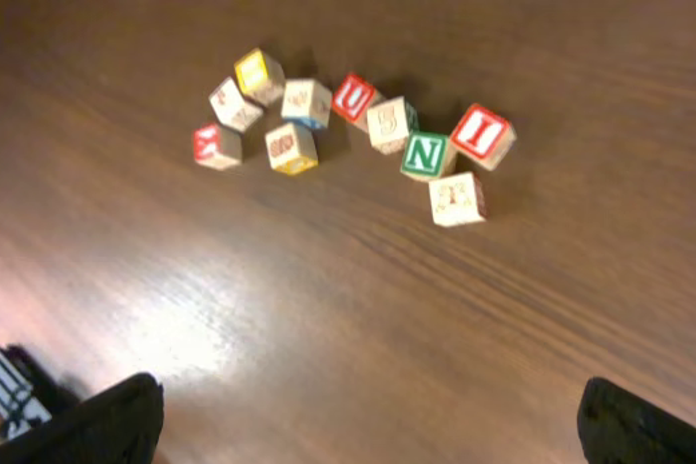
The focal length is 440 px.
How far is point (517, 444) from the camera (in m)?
0.29
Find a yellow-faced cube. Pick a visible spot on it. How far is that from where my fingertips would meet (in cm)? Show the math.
Where the fingertips would meet: pixel (368, 398), depth ≈ 9.5 cm
Yellow-faced cube: pixel (290, 147), depth ≈ 35.5 cm
Forward = object depth - fingertip depth = 35.5 - 9.5 = 26.0 cm
Right of the fingertips ≈ -6.4 cm
Down from the fingertips ≈ -11.0 cm
Distance = √(forward² + right² + down²) = √(26.0² + (-6.4)² + (-11.0)²) = 28.9 cm
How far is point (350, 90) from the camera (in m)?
0.33
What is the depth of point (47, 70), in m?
0.58
